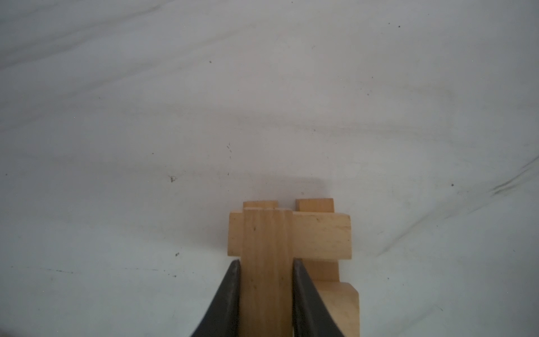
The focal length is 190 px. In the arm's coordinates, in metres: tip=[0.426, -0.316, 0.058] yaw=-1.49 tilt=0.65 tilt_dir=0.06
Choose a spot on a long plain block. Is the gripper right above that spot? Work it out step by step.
Long plain block: at (266, 234)
Where the gripper would land: (265, 272)
Gap right in the image ~ 0.001 m
Gap up in the image ~ 0.019 m
Image right, in the arm's axes = (cos(yaw), sin(yaw)) = (cos(-1.49), sin(-1.49)) = (0.081, -0.997)
Image up, in the arm's axes = (-sin(yaw), cos(yaw)) = (0.997, 0.081)
Move = gap right * image right + gap up * image up = 0.001 * (0.081, -0.997) + 0.019 * (0.997, 0.081) = (0.019, 0.001) m
New position = tip + move = (0.426, -0.316) + (0.019, 0.001) = (0.445, -0.315) m
Distance to move = sqrt(0.019**2 + 0.001**2) = 0.019 m
Lined up (within 0.02 m)? 0.019 < 0.02, so yes
